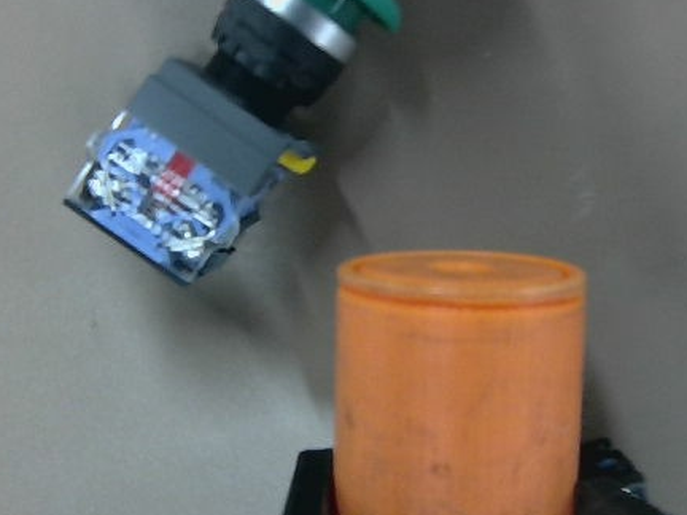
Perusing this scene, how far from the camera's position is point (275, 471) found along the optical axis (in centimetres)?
20.0

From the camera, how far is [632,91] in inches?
7.22

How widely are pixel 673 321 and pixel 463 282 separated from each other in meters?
0.091

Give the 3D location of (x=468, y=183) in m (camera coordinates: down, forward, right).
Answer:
(-0.019, 0.188, 0.032)

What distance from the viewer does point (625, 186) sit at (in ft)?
0.613

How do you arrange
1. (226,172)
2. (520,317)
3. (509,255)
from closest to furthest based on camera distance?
1. (520,317)
2. (226,172)
3. (509,255)

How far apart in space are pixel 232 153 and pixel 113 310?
63 millimetres

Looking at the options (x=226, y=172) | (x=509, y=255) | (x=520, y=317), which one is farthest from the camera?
(x=509, y=255)

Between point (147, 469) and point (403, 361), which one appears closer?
point (403, 361)

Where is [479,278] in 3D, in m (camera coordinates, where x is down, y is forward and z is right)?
(0.004, 0.135, 0.025)

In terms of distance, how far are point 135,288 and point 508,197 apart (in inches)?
3.89

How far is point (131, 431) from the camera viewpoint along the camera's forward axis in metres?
0.200

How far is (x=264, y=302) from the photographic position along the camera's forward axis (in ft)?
0.637

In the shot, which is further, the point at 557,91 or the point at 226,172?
the point at 557,91

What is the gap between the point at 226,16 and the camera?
15.7 centimetres

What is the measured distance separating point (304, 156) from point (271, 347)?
5.7 cm

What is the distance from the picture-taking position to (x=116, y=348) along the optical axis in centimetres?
19.7

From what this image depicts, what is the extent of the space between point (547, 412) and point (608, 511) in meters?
0.019

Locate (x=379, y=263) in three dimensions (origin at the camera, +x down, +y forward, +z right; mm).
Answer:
(1, 157, 8)

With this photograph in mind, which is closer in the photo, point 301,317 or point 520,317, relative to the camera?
point 520,317

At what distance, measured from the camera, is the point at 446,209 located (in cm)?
18.9

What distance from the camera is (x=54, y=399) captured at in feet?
0.653

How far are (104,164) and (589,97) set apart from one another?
118 millimetres
